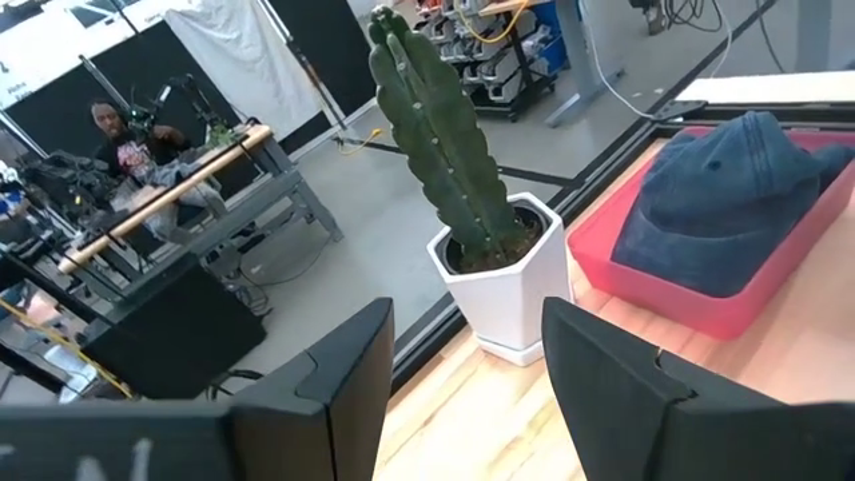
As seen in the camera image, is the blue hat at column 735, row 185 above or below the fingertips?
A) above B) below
A) above
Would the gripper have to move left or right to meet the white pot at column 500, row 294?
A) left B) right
B) right
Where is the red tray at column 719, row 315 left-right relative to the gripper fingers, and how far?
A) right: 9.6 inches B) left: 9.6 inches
A) right: 9.6 inches
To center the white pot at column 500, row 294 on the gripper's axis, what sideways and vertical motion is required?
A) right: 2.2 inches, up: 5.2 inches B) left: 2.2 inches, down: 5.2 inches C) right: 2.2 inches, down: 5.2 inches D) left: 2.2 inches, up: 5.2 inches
C) right: 2.2 inches, down: 5.2 inches
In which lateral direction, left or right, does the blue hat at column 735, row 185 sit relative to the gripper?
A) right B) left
A) right
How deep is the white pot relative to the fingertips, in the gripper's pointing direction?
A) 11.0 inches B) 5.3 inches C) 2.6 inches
A) 11.0 inches
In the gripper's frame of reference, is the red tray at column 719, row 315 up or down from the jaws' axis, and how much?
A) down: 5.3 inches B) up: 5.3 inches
A) down: 5.3 inches
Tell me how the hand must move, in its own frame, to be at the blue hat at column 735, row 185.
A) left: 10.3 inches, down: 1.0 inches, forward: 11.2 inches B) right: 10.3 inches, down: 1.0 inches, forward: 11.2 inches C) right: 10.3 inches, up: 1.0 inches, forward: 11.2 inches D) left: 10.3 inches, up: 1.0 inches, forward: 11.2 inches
B) right: 10.3 inches, down: 1.0 inches, forward: 11.2 inches
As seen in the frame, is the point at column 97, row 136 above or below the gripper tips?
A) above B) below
A) above
